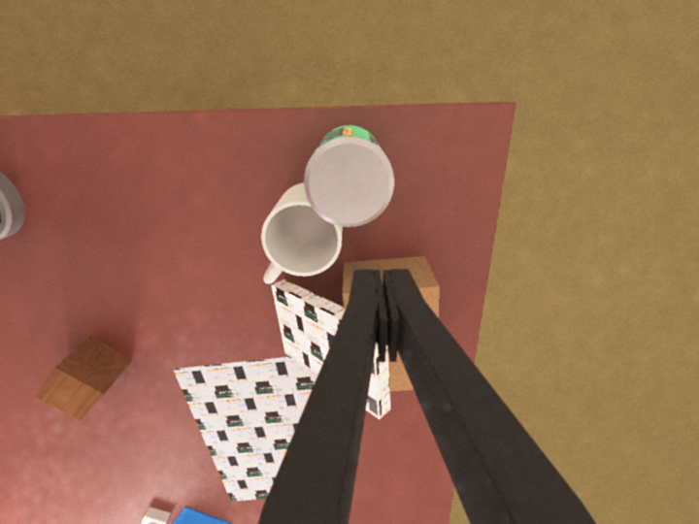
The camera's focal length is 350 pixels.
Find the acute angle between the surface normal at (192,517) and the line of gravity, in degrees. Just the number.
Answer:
0
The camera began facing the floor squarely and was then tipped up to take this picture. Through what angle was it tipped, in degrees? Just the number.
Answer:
25
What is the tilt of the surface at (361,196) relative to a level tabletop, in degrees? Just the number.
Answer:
0
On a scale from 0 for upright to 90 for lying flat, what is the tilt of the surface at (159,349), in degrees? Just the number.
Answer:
90
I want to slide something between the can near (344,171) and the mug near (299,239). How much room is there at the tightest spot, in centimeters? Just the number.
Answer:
0.5
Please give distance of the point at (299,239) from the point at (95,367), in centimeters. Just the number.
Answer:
30.5
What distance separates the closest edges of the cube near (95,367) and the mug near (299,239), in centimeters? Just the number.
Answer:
25.3
